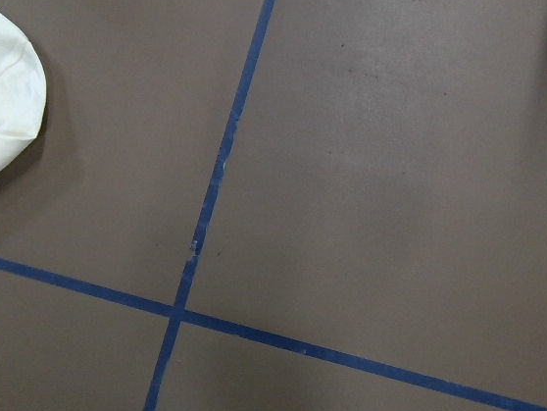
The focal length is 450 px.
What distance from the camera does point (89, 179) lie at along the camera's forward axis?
0.407 m

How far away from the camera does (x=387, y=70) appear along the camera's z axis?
400 millimetres

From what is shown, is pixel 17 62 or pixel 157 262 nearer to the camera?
pixel 157 262

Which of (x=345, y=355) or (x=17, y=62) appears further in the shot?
(x=17, y=62)

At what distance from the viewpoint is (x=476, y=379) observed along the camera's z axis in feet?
1.192

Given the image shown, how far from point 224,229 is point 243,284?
5.0 centimetres

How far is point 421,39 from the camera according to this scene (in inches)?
15.80

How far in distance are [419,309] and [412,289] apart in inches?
0.66

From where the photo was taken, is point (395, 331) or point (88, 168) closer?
point (395, 331)

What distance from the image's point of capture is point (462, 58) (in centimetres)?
39.7

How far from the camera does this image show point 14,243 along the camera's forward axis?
0.404m

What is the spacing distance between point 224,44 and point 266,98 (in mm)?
64

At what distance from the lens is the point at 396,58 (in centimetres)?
40.1

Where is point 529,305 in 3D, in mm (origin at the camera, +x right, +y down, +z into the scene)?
(212, 83, 367)

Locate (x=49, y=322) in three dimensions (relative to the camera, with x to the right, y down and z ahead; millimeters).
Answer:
(-191, 100, 392)

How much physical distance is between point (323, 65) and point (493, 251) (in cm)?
21.7

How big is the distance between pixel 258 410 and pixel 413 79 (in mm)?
311

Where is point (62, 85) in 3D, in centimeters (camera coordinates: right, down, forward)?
(-19.3, -10.9, 42.0)

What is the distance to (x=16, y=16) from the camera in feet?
1.417

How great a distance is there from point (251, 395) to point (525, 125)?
0.327m

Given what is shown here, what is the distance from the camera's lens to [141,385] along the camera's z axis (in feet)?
1.248
